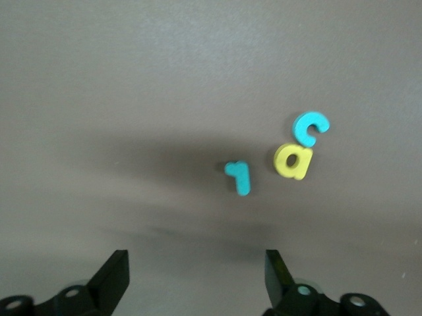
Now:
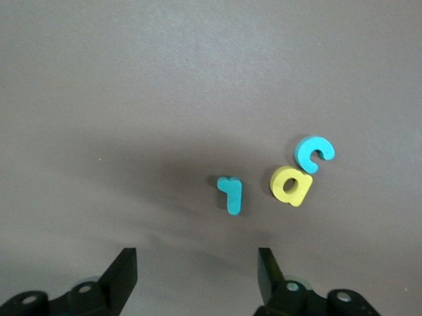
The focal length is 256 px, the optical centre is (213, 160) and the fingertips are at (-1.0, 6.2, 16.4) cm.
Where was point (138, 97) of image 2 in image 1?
[141, 102]
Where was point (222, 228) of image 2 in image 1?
[235, 209]
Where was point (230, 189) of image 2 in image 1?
[238, 173]
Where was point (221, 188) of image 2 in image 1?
[230, 173]
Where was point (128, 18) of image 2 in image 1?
[121, 31]
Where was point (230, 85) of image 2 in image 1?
[223, 77]
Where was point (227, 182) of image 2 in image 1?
[234, 167]
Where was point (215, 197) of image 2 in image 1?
[225, 181]
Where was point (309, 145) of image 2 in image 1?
[305, 121]
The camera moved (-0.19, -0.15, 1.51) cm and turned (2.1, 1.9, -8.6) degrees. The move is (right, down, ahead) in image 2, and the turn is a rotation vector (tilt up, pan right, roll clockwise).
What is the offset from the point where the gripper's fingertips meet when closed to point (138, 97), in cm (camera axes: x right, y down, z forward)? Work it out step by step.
Match in image 1: (141, 102)
Lens distortion: small
With the camera's turn undone = (141, 102) rotated by (-2.1, -1.9, 8.6) degrees = (141, 101)
Parallax in y = 101 - 97 = 4 px, too small to triangulate
Depth by eye ≈ 16.5 cm
Right of the camera = (x - centre x) × depth / focal length = (138 - 213) × 16.5 / 256 = -4.8 cm
Down from the camera = (y - centre y) × depth / focal length = (97 - 160) × 16.5 / 256 = -4.1 cm
From the fingertips = (right, down, depth) - fingertips = (-4.8, -4.1, 16.5) - (-1.0, 6.2, 16.4) = (-3.8, -10.3, 0.1) cm
Between the fingers? no
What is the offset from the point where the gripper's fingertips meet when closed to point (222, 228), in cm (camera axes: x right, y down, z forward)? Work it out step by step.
Match in image 1: (235, 209)
Lens distortion: small
With the camera's turn undone = (235, 209) rotated by (-2.1, -1.9, 8.6) degrees = (218, 221)
Parallax in y = 221 - 228 = -7 px, too small to triangulate
Depth by eye ≈ 18.6 cm
Right of the camera = (x - centre x) × depth / focal length = (222 - 213) × 18.6 / 256 = 0.7 cm
Down from the camera = (y - centre y) × depth / focal length = (228 - 160) × 18.6 / 256 = 4.9 cm
From the fingertips = (right, down, depth) - fingertips = (0.7, 4.9, 18.6) - (-1.0, 6.2, 16.4) = (1.7, -1.3, 2.2) cm
Between the fingers? no
